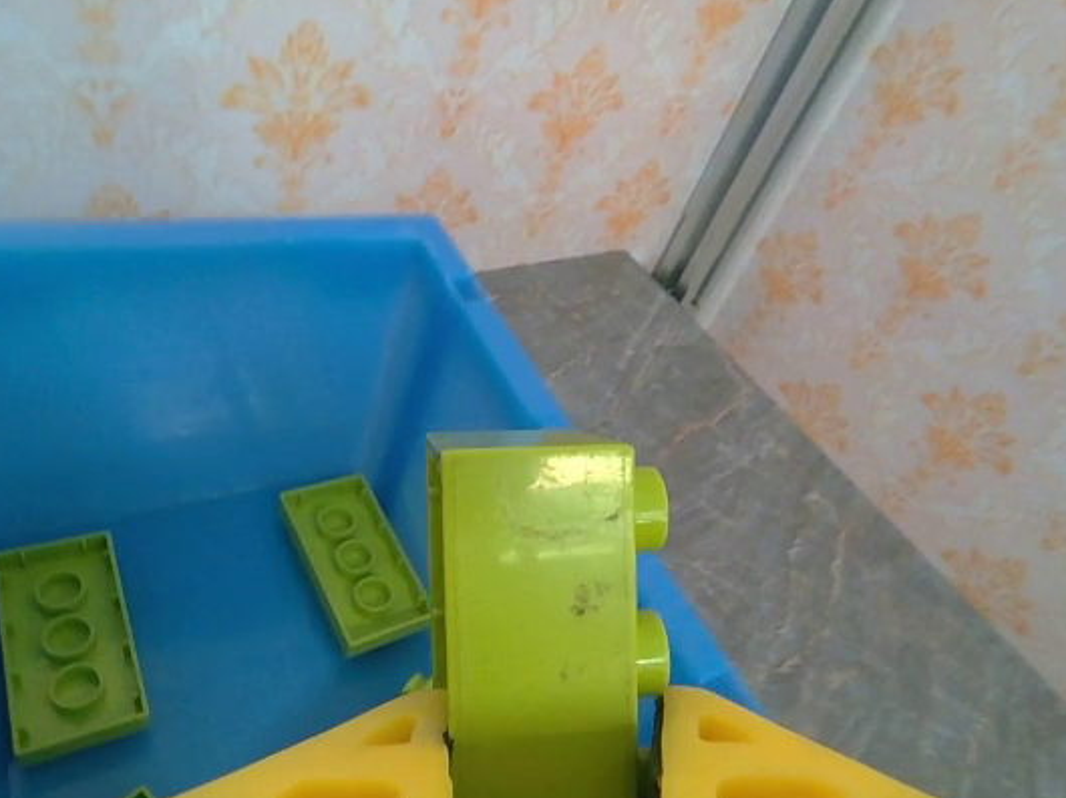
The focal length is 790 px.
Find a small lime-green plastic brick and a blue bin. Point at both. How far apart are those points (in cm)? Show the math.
Small lime-green plastic brick: pixel (357, 561), depth ≈ 27.5 cm
Blue bin: pixel (127, 380), depth ≈ 22.6 cm
Difference in the image plane ≈ 8.0 cm
Depth difference = 27.5 - 22.6 = 4.9 cm
Distance = √(difference in the image plane² + depth difference²) = √(8.0² + 4.9²) = 9.4 cm
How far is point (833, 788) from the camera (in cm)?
6.8
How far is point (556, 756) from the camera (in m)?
0.077
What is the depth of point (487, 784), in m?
0.076
